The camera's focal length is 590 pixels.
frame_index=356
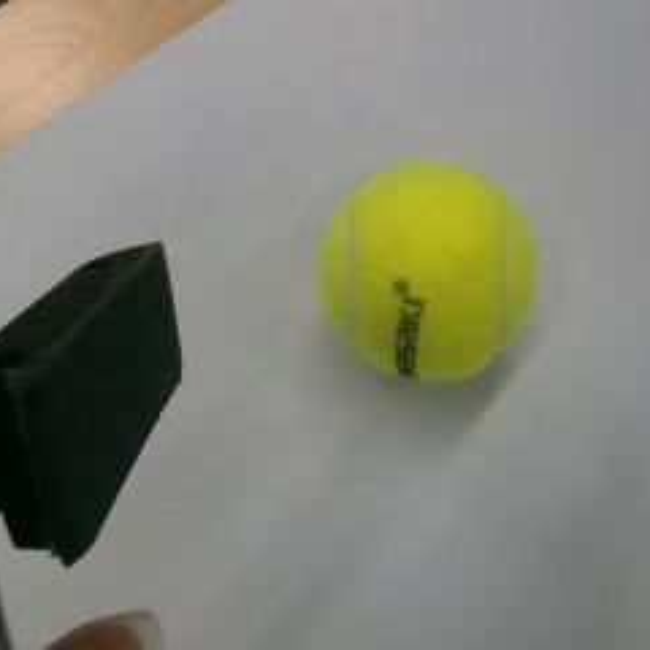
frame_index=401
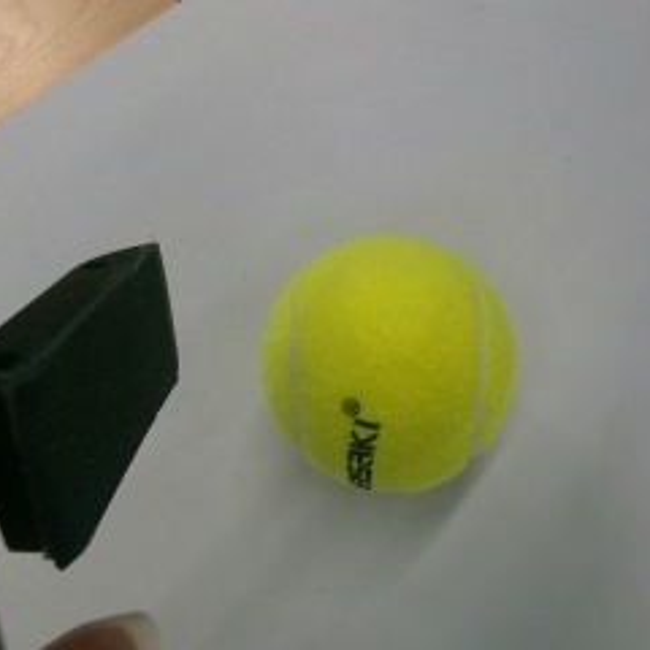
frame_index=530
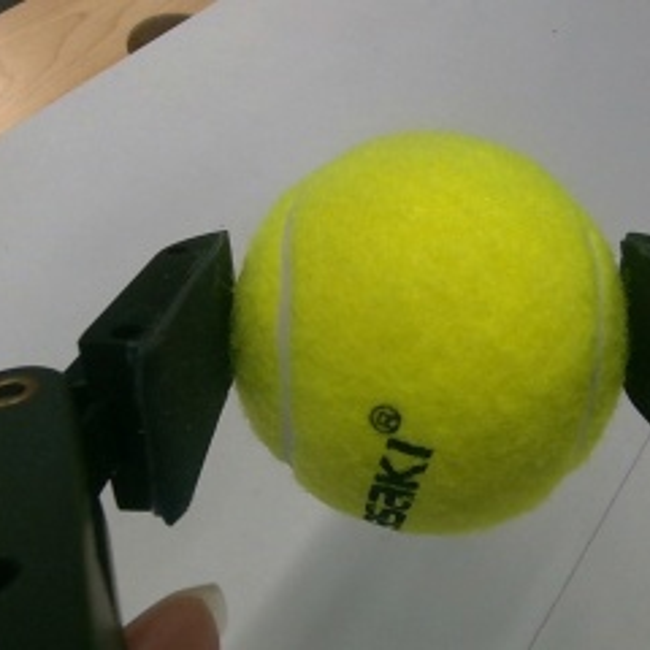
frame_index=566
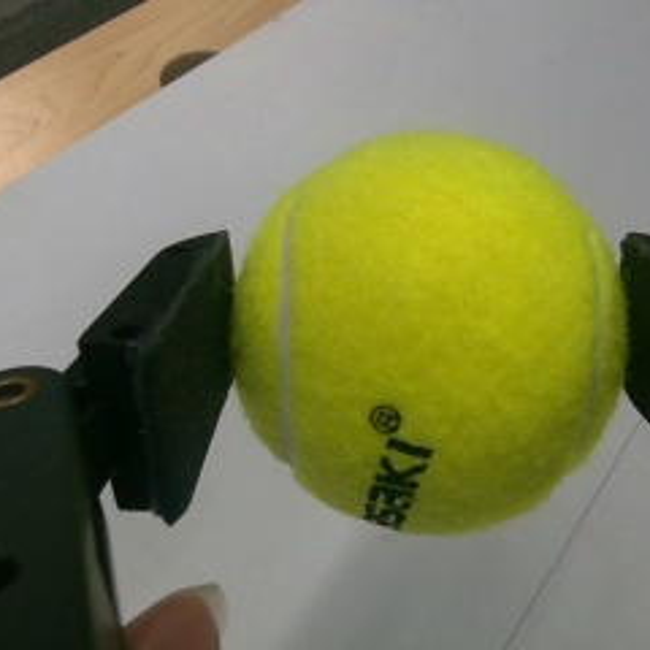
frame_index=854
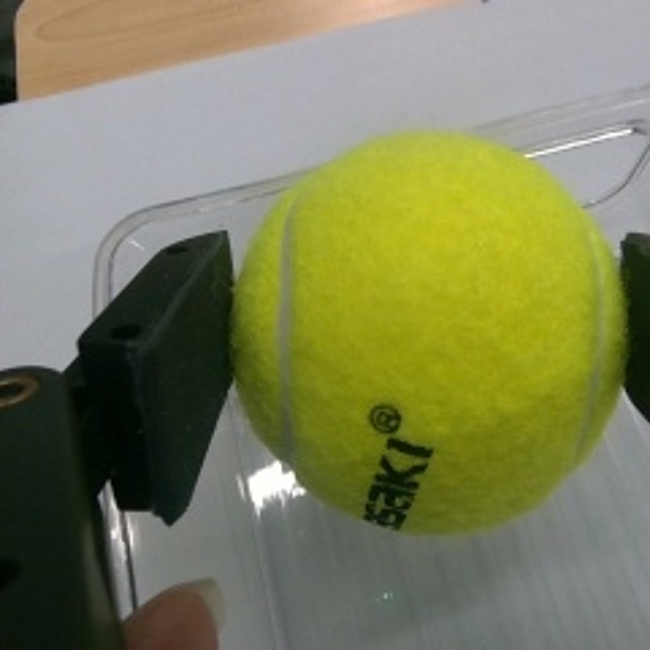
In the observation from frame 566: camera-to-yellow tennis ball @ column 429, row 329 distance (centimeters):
8
